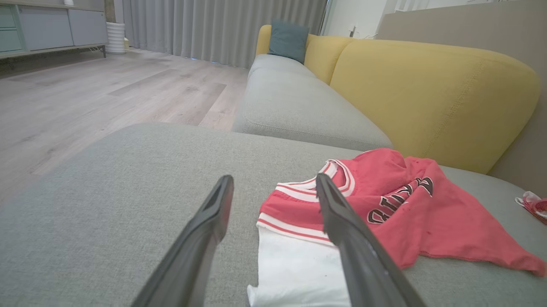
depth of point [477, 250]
0.257 m
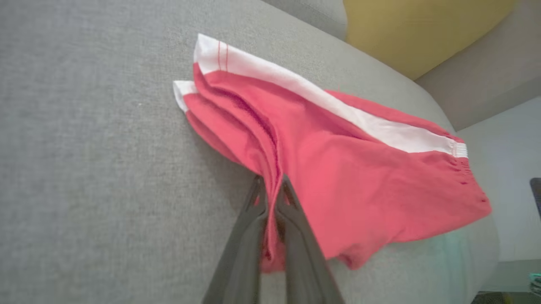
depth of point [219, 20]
0.197 m
